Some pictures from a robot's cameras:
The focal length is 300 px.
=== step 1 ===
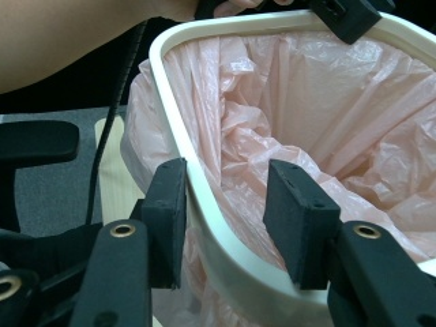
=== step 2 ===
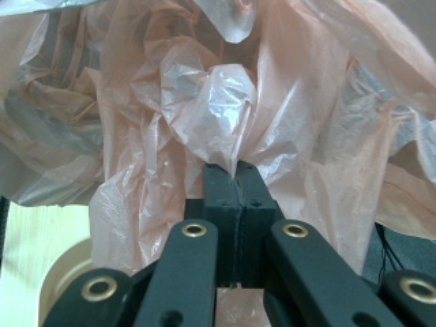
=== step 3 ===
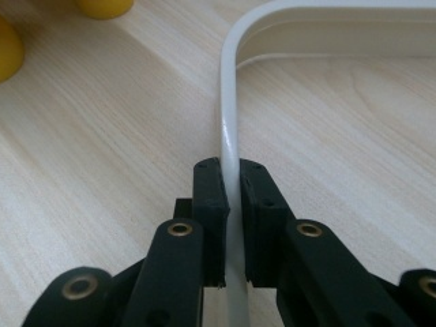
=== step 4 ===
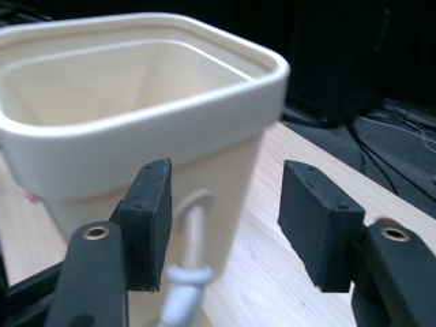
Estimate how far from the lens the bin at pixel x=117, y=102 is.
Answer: ~291 millimetres
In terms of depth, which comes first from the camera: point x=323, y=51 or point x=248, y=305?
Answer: point x=248, y=305
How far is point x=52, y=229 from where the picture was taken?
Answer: ~431 millimetres
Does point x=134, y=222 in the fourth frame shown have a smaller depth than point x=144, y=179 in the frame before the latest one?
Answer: yes
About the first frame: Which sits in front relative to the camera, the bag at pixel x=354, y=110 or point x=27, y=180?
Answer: the bag at pixel x=354, y=110
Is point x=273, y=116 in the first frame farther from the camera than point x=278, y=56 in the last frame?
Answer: yes
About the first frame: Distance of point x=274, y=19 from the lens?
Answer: ~203 millimetres
